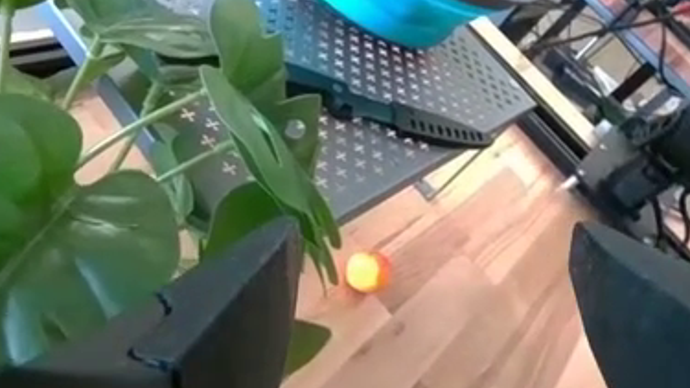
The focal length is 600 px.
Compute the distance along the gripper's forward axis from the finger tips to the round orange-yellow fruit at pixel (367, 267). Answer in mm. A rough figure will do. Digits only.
280
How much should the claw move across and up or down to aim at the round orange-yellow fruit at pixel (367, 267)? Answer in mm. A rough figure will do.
21 left, 172 down
